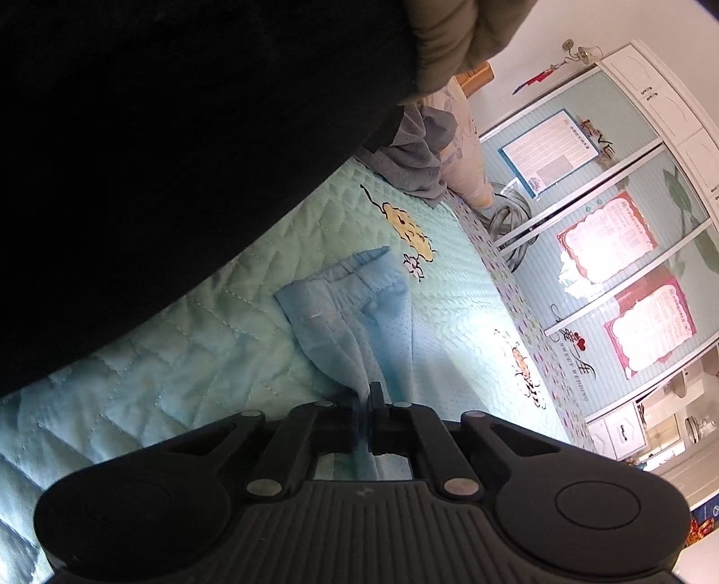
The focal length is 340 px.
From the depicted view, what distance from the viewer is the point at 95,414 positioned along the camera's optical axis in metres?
0.086

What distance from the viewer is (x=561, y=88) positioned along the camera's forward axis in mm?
1568

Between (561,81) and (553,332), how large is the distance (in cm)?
168.9

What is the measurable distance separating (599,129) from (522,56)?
0.704m

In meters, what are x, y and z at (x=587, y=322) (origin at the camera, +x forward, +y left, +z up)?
(1.698, -1.342, -0.058)

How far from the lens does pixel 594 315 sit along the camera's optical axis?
166.9 cm

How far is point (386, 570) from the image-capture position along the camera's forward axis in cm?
4.2

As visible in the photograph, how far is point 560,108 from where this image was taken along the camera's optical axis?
1.608 metres

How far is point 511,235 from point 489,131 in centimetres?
72.1

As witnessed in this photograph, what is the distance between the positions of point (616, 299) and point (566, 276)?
0.356 metres

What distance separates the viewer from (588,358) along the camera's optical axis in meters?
1.699

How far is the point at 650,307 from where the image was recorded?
146.7 centimetres

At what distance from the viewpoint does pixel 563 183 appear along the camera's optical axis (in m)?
1.691

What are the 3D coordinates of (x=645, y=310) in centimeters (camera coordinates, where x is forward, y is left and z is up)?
(148.6, -168.6, 1.1)

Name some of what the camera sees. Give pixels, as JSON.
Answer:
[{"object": "grey cloth", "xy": [415, 165]}, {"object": "blue garment", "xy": [341, 315]}, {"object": "dark mass", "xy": [157, 134]}, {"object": "green quilt", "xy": [216, 341]}]

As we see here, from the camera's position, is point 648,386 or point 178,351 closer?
point 178,351

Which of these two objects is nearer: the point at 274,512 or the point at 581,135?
the point at 274,512

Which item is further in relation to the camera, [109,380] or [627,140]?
[627,140]
